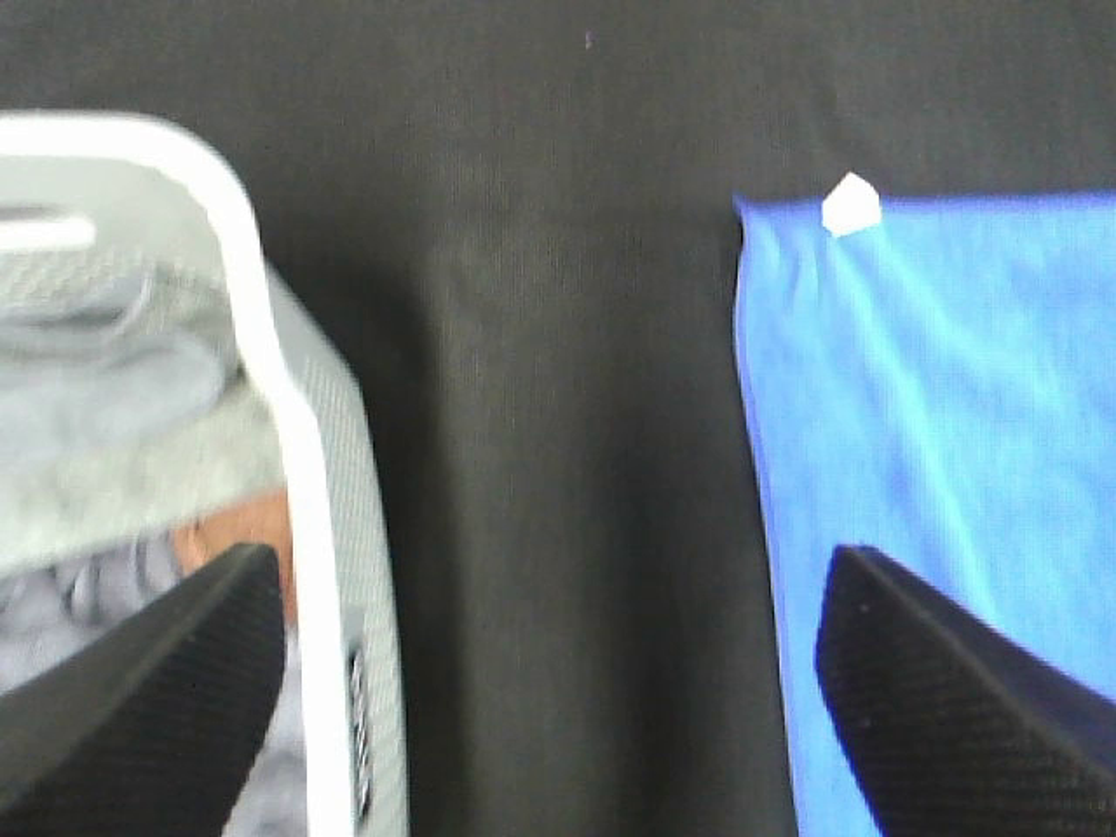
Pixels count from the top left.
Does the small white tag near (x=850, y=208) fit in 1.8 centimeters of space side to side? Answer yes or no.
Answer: no
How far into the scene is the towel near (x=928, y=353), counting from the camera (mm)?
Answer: About 426 millimeters from the camera.
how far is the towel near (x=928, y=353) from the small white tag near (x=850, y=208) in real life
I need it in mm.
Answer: It's about 84 millimeters.
